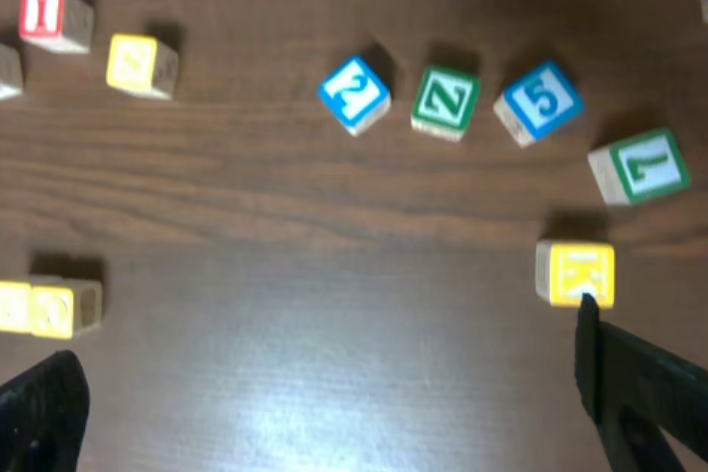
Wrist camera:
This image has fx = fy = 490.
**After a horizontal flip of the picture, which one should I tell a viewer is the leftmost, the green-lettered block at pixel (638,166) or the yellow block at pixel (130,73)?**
the green-lettered block

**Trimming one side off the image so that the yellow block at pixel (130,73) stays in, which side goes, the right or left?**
right

